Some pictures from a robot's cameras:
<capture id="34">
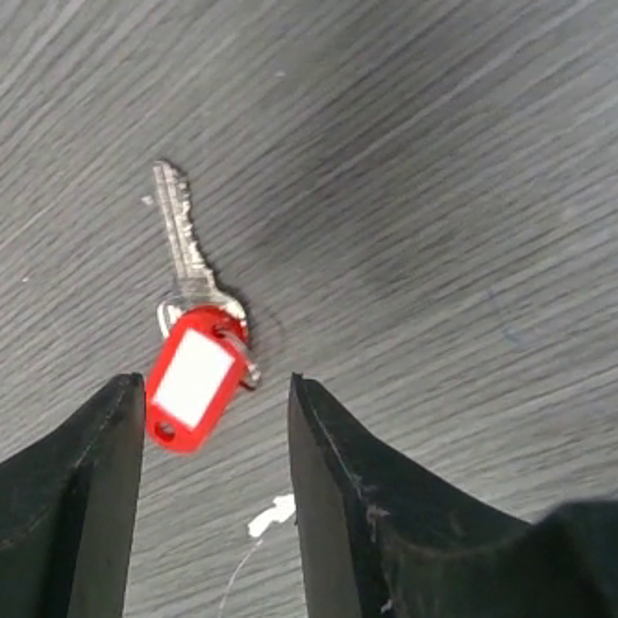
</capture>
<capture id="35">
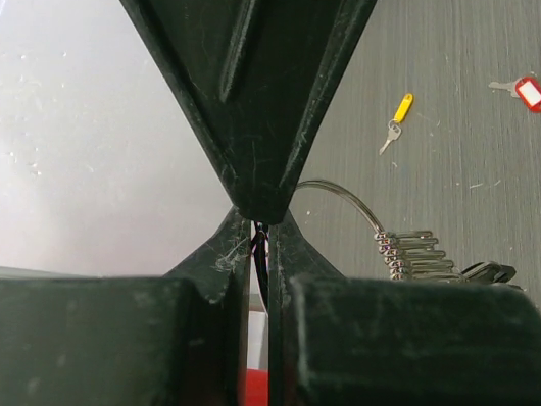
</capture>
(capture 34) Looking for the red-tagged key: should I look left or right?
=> Left.
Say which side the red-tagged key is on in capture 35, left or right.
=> Right.
